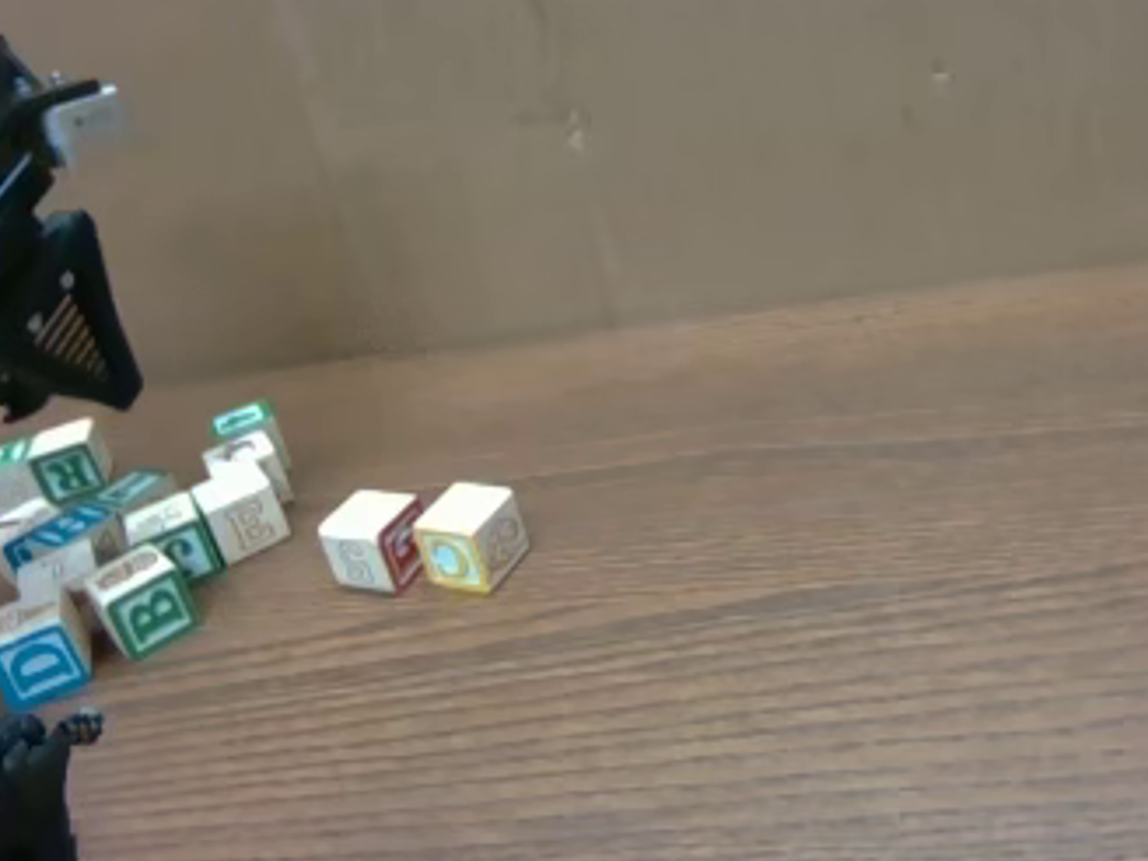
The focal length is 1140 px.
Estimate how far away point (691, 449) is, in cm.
51.0
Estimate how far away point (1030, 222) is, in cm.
59.4
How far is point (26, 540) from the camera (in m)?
0.495
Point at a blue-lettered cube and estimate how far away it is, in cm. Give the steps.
Pixel: (33, 631)
Endpoints: (19, 600), (52, 699)
Size in the image = √((52 - 19)² + (699 - 600)²) = 104 px
Actual size ≈ 4.1 cm
Depth = focal length · actual size / size in the image = 1140 · 4.1 / 104 = 44.9 cm
